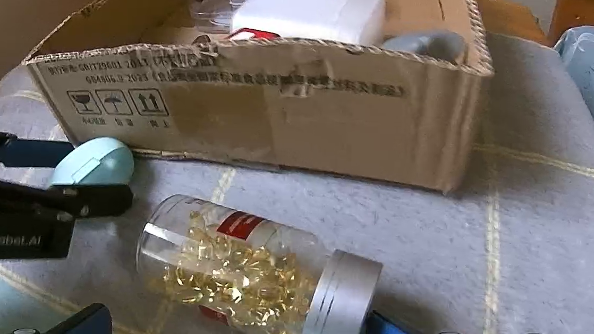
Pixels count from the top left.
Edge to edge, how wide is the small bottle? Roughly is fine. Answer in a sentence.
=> A gripper closing on the small bottle needs an opening of about 44 millimetres.
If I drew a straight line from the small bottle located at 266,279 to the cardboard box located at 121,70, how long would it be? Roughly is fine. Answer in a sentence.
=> A string stretched from the small bottle located at 266,279 to the cardboard box located at 121,70 would measure 127 millimetres.
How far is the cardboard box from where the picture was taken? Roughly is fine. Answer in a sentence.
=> The range from the camera to the cardboard box is 184 millimetres.
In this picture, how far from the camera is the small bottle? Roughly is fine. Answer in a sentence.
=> The estimated depth of the small bottle from the camera is 142 millimetres.
